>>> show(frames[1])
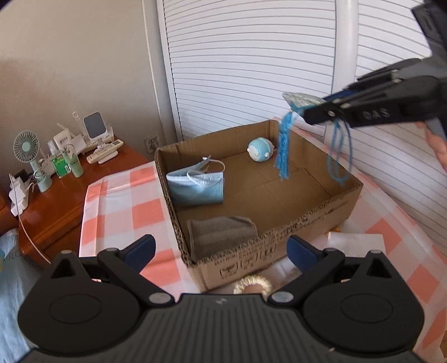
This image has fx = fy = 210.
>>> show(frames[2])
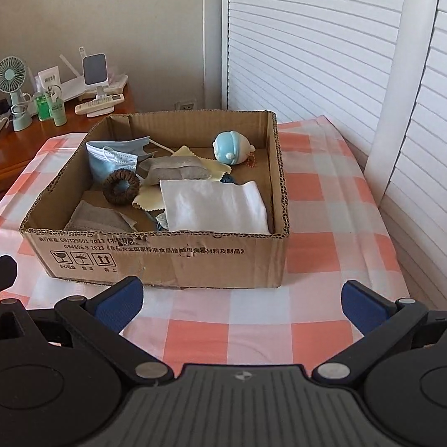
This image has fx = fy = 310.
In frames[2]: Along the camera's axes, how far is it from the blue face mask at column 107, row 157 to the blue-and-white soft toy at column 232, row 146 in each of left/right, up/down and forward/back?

Right by 6in / up by 1in / forward by 2in.

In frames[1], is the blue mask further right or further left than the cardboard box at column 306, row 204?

Left.

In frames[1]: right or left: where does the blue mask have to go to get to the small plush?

Right.

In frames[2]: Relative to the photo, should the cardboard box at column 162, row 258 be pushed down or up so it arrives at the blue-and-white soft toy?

Up.

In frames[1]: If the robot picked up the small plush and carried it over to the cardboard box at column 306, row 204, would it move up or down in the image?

Down.

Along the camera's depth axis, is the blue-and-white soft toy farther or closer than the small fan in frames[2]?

Closer.

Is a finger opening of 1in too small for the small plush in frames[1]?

Yep.

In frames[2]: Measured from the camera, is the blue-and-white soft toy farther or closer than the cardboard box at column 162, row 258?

Farther.

